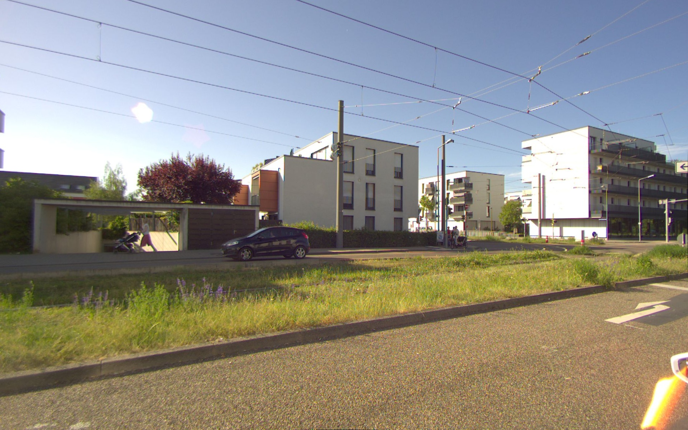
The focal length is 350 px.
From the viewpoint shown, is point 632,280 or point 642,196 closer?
point 632,280

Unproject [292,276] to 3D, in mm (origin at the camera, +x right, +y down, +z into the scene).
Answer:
(-1467, 1543, 9602)

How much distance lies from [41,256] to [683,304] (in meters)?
20.8

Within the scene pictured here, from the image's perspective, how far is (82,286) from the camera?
8.00m

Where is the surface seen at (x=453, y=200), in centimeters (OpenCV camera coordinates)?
(2308, -350, 7625)

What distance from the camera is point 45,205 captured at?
59.4 feet

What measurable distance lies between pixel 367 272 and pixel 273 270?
2857 mm

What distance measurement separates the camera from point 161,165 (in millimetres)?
29342

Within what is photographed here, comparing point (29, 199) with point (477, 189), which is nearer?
point (29, 199)

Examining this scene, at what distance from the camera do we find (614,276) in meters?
8.98

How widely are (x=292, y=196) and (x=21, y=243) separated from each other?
15710mm

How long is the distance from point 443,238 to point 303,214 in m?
11.1

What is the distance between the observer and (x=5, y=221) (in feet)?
56.2

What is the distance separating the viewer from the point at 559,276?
8141 millimetres

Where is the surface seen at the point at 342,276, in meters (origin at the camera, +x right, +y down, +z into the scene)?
(-0.12, 1.62, 10.09)

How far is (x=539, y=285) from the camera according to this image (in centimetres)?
745

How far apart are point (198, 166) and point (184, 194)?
2.29m

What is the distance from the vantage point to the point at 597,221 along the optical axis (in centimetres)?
5303

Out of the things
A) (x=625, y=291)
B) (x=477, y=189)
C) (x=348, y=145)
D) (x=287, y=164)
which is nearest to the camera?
(x=625, y=291)

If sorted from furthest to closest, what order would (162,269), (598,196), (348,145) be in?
(598,196), (348,145), (162,269)

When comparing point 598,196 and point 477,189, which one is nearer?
point 598,196

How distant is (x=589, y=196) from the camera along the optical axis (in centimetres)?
5376

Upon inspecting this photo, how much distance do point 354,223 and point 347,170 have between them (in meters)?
4.40
